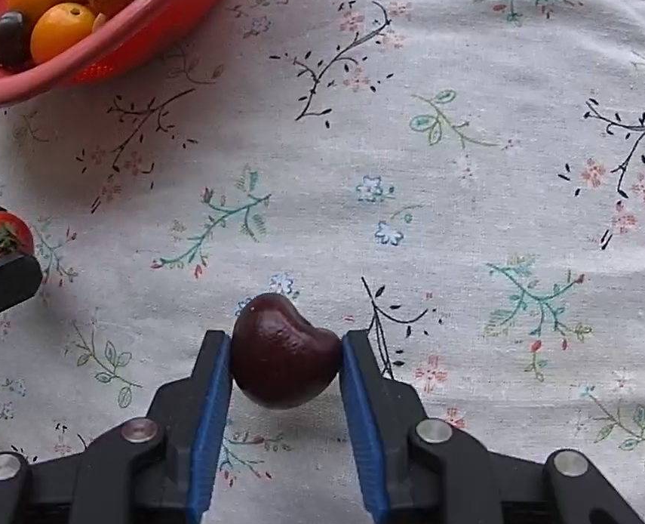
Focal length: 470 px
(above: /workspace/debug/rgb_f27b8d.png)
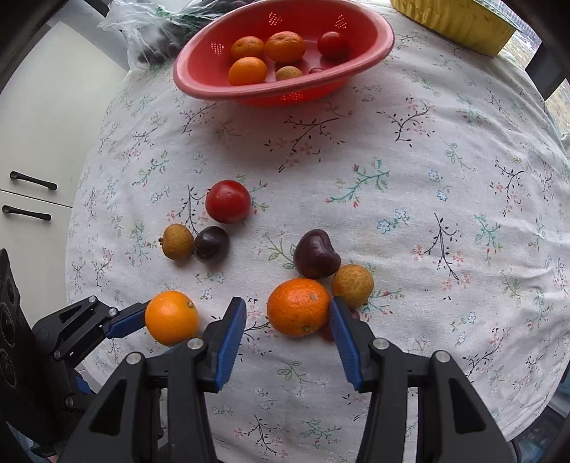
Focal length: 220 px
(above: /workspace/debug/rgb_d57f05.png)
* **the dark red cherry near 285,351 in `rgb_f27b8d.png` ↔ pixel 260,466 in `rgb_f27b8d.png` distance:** 65 mm
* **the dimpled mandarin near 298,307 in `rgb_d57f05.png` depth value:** 116 mm
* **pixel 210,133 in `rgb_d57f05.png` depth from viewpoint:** 177 mm
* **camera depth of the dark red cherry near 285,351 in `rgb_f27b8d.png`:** 112 mm
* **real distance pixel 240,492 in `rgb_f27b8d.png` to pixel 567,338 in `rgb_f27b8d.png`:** 125 mm
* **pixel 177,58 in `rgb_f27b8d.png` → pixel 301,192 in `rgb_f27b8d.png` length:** 89 mm
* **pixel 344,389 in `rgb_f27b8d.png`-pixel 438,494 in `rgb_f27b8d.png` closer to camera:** Pixel 438,494 in `rgb_f27b8d.png`
